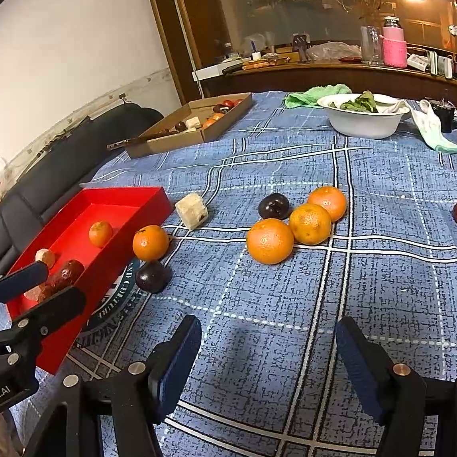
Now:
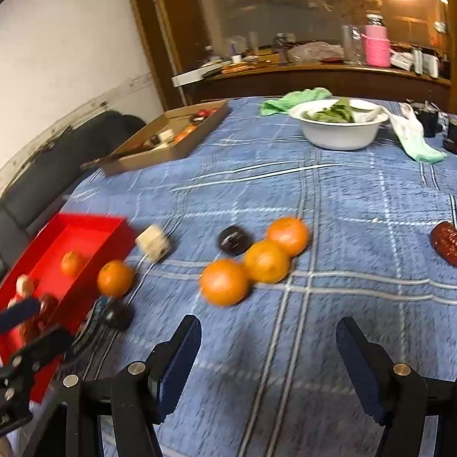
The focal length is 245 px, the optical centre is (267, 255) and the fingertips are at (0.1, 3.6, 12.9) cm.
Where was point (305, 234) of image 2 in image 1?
[344, 202]
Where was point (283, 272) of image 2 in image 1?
[326, 233]
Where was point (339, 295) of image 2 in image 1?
[378, 255]
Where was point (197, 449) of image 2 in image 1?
[242, 408]
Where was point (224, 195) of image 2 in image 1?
[260, 172]
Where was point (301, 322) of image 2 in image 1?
[345, 278]
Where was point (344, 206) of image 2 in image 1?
[374, 184]
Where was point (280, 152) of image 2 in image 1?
[310, 138]
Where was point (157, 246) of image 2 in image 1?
[197, 211]
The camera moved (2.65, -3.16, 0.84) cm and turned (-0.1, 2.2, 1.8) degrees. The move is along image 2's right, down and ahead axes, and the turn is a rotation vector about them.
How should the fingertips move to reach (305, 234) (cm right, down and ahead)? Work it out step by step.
Match in image 1: (344, 202)
Lens distortion: too large to triangulate
Estimated depth ≈ 19.3 cm
Right of the camera = (x − centre x) × depth / focal length = (305 − 267) × 19.3 / 245 = 3.0 cm
Down from the camera = (y − centre y) × depth / focal length = (234 − 255) × 19.3 / 245 = -1.7 cm
Offset = (right, down, depth) − fingertips = (3.0, -1.7, 19.3) − (0.1, 3.6, 12.9) = (2.9, -5.3, 6.4) cm
Between the fingers? no
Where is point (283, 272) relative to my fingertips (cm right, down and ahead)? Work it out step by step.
Match in image 1: (326, 233)
Lens distortion: small
Without the rotation = (326, 233) rotated by (0.1, -2.2, -1.8) degrees = (315, 231)
Parallax in y = 231 − 272 = -41 px
Pixels from centre = 231 − 255 = -24 px
Depth = (focal length × move down − pixels from centre × move ahead) / parallax = (245 × (-3.16) − (-24) × 0.84) / (-41) = (-774.2 − (-20.16)) / (-41) = -754.04 / (-41) = 18.4 cm
Right of the camera = (x − centre x) × depth / focal length = (283 − 267) × 18.4 / 245 = 1.2 cm
Down from the camera = (y − centre y) × depth / focal length = (272 − 255) × 18.4 / 245 = 1.3 cm
Offset = (right, down, depth) − fingertips = (1.2, 1.3, 18.4) − (0.1, 3.6, 12.9) = (1.1, -2.3, 5.5) cm
Between the fingers? no
